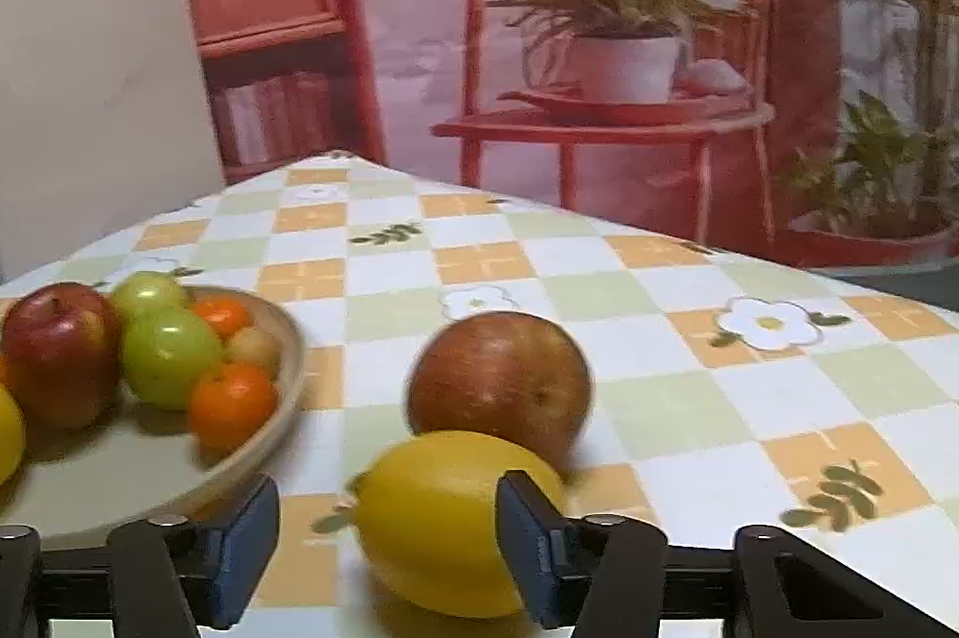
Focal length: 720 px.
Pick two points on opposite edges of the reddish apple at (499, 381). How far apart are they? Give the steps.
Physical size ≈ 6.4 cm
Edges: (416, 360), (591, 405)
Size in the image = √((591 − 416)² + (405 − 360)²) = 181 px
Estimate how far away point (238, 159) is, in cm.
89.9
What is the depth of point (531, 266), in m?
0.421
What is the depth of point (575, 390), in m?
0.242
